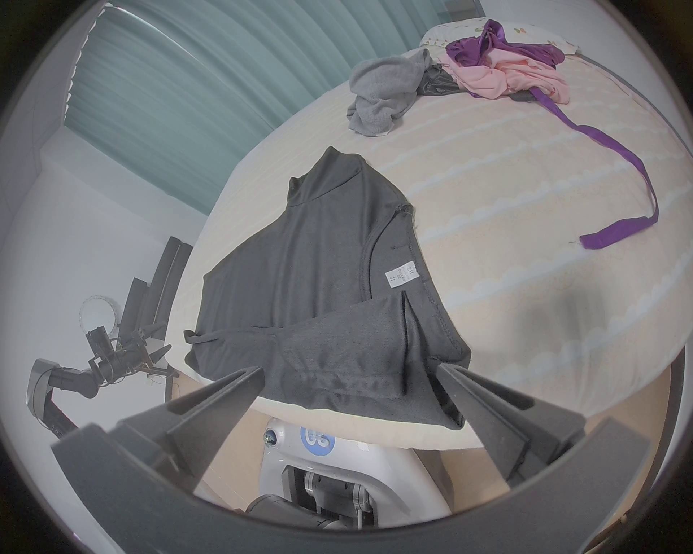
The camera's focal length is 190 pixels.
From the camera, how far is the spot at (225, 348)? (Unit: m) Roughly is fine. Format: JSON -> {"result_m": 0.32}
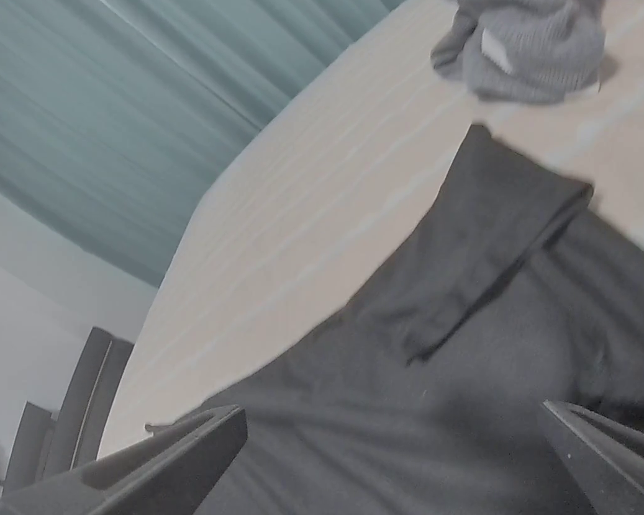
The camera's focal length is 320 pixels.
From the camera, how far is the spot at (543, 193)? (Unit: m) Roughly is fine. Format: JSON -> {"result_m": 0.14}
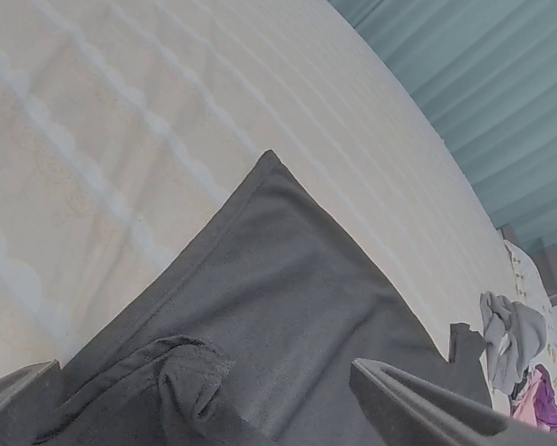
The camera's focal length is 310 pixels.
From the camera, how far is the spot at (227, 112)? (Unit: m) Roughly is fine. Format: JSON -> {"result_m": 0.30}
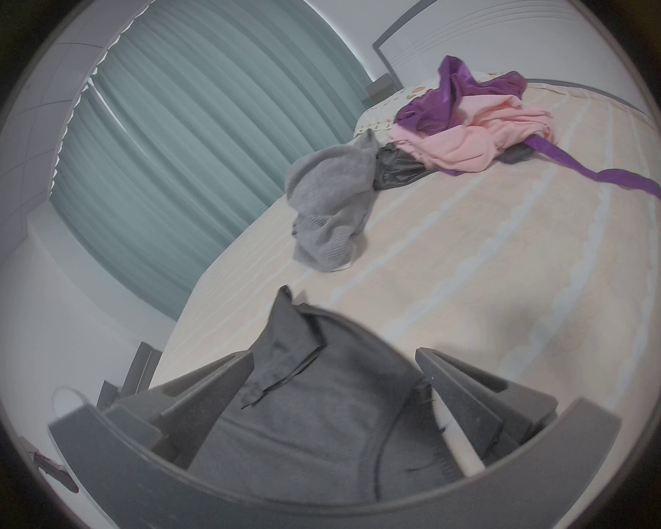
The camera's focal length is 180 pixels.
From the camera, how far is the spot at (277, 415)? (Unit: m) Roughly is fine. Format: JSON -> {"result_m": 0.14}
